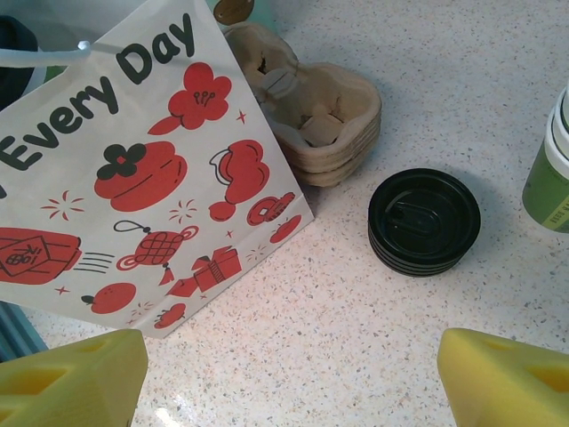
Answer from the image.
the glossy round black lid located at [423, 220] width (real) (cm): 9
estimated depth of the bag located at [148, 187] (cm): 22
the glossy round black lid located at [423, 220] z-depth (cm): 31
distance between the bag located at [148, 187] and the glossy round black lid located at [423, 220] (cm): 23
